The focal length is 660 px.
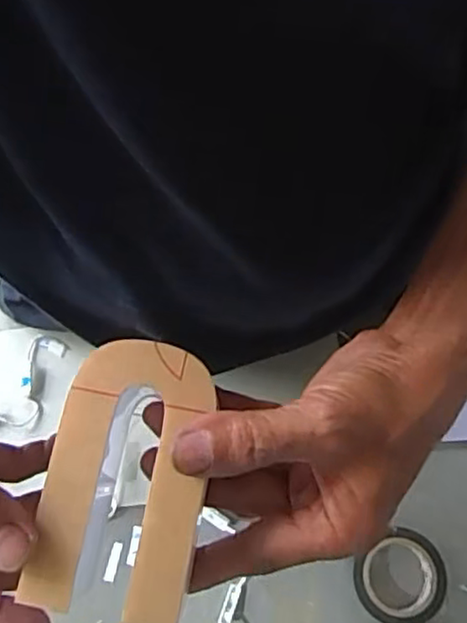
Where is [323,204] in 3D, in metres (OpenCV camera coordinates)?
(0.041, -0.049, 0.303)

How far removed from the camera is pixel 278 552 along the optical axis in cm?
28.8

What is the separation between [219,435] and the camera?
262 mm

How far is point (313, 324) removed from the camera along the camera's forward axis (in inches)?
14.97

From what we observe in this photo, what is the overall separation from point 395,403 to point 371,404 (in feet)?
0.037

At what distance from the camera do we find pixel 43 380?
19.50 inches

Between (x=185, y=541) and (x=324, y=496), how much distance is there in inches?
2.37

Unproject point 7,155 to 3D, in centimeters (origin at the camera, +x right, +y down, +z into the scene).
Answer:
(-9.2, -6.4, 26.5)

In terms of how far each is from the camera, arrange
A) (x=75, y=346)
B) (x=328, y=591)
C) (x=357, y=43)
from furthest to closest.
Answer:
(x=75, y=346) → (x=328, y=591) → (x=357, y=43)

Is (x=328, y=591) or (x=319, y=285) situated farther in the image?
(x=328, y=591)

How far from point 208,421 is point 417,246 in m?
0.175

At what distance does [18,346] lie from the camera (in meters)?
0.509

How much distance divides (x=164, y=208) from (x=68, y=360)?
260mm

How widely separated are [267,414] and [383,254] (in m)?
0.136

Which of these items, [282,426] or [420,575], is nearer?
[282,426]

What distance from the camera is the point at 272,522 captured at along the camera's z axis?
0.292 meters

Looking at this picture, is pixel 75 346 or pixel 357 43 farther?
pixel 75 346

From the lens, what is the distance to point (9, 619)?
0.287 m

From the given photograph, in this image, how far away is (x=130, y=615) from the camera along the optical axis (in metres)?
0.255

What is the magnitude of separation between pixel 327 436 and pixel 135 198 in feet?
0.404

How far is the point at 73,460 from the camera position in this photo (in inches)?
10.70

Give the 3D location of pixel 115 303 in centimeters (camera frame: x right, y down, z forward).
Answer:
(-6.1, -0.4, 33.9)

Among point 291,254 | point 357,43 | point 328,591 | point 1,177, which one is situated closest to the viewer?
point 357,43
